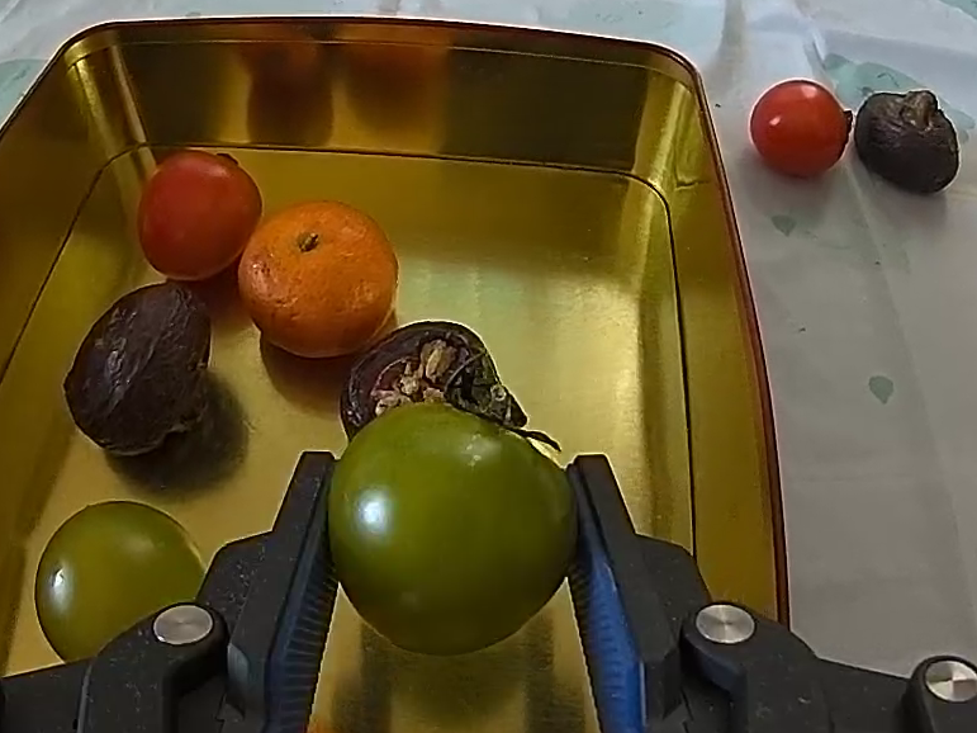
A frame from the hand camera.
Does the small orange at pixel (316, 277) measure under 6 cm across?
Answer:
yes
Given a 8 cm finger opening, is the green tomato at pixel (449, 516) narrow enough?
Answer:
yes
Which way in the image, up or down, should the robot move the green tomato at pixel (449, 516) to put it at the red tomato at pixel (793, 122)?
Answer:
up
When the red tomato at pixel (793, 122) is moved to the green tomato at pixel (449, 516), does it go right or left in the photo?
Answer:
left
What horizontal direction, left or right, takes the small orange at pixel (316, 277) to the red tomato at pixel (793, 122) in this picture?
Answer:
right
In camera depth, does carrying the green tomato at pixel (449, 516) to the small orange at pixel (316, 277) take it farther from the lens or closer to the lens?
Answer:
farther
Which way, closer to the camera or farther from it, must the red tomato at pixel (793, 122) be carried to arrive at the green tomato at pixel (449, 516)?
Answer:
closer
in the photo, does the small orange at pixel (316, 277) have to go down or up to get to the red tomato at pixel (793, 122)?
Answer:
up
